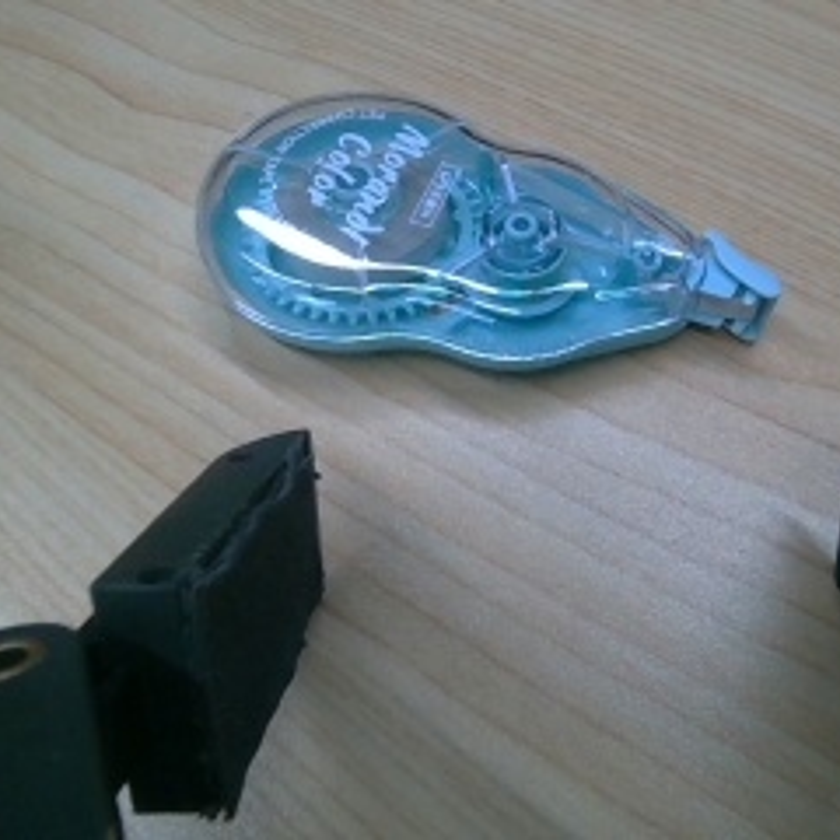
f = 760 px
**Question:** The roller located at (453, 236), length end to end?
A) 9.2 centimetres
B) 6.6 centimetres
C) 12.9 centimetres
D) 4.7 centimetres
**Answer:** A)

**Question:** Tell me the distance between the camera and the roller located at (453, 236).
A) 21.3 centimetres
B) 6.7 centimetres
C) 38.1 centimetres
D) 12.0 centimetres
**Answer:** D)

